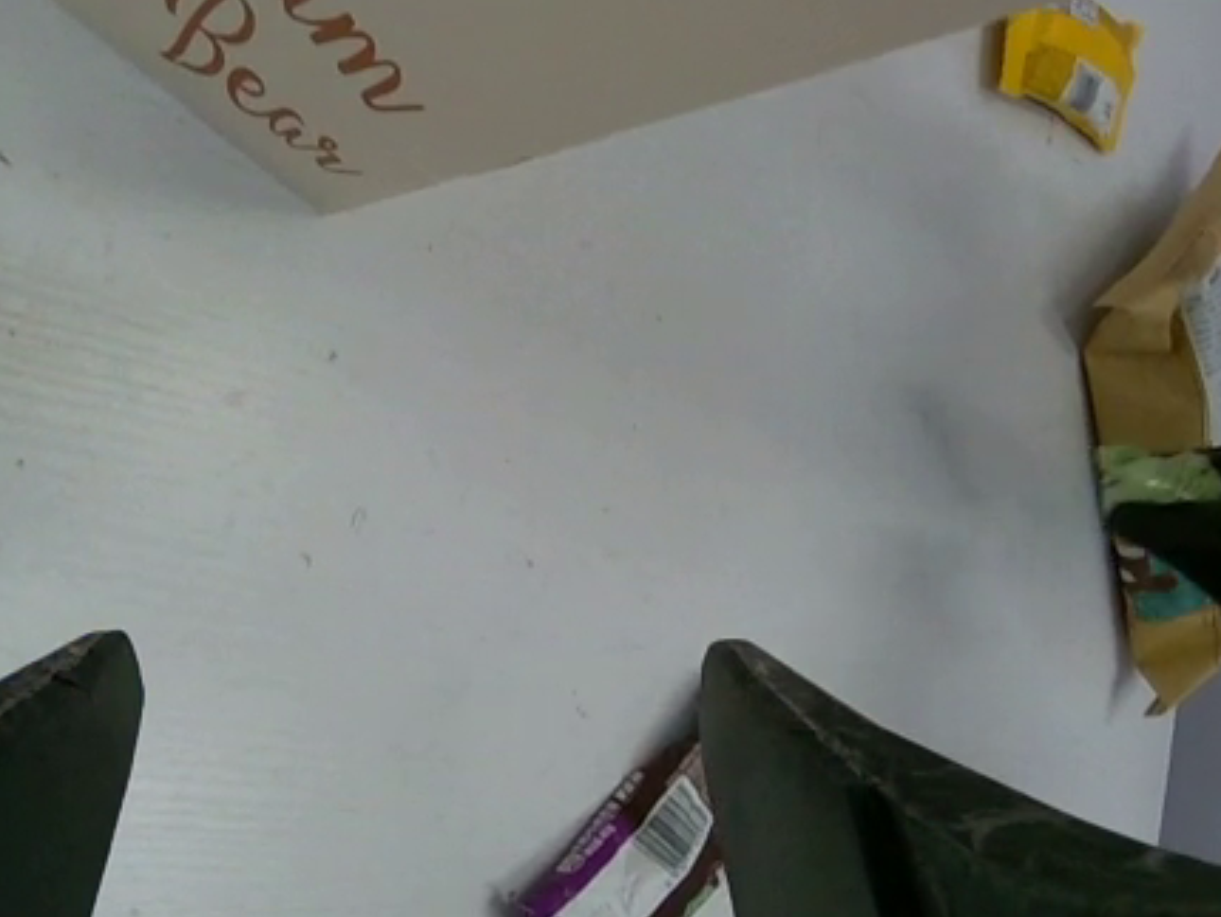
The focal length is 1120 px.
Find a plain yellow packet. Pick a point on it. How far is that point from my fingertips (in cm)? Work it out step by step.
Where the fingertips would meet: at (412, 661), depth ≈ 14.9 cm
Plain yellow packet: at (1071, 55), depth ≈ 51.4 cm
Forward = object depth − fingertip depth = 51.4 − 14.9 = 36.5 cm
Right of the fingertips ≈ 29.4 cm
Down from the fingertips ≈ -24.1 cm
Distance = √(forward² + right² + down²) = √(36.5² + 29.4² + (-24.1)²) = 52.7 cm
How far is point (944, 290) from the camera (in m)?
0.498
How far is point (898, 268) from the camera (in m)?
0.473
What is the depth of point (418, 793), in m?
0.330
